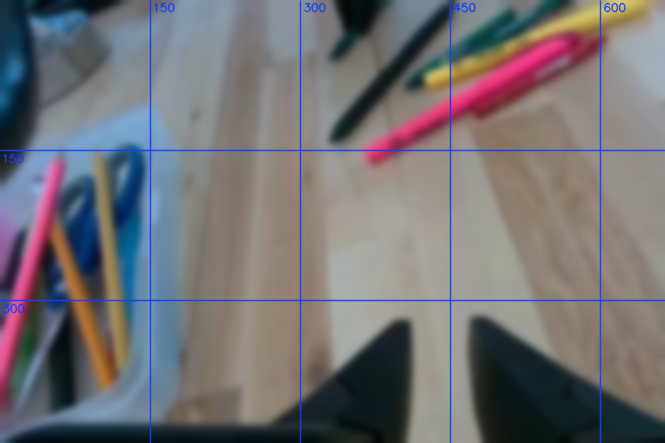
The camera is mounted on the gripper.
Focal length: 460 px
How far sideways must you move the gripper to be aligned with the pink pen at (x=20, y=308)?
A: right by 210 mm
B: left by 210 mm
B
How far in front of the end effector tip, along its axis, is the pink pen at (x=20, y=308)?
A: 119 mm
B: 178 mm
A
